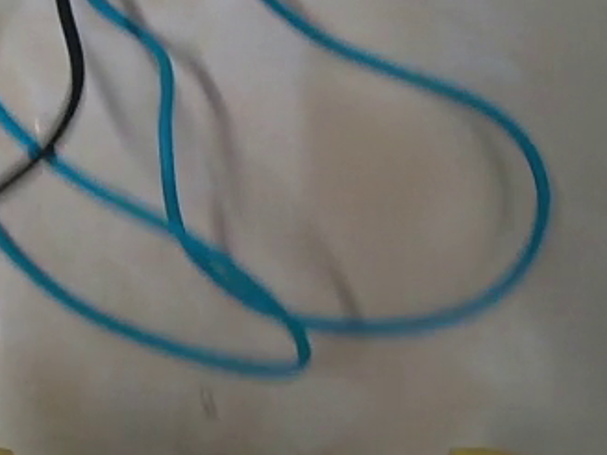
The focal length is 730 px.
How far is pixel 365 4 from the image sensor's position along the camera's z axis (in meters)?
0.114

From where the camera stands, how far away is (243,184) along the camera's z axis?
11.3cm

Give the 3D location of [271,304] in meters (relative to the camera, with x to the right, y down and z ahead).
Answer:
(-0.005, 0.012, 0.114)

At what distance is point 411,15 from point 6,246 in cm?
7.3

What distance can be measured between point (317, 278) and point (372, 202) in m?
0.015

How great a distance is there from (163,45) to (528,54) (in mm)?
57

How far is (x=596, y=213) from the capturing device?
12.0cm

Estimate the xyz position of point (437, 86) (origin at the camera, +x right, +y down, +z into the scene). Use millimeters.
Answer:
(21, -22, 116)

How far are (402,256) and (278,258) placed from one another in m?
0.019

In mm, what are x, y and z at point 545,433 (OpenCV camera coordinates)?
(38, 33, 121)

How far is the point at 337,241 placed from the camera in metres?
0.115

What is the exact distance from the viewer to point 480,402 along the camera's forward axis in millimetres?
119

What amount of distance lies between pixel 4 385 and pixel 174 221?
37mm

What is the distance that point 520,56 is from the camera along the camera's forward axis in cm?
11.7

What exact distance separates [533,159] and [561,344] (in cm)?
3.0

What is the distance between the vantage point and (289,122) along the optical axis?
0.372 ft

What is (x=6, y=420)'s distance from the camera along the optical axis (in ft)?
0.361

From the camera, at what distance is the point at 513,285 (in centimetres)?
11.9
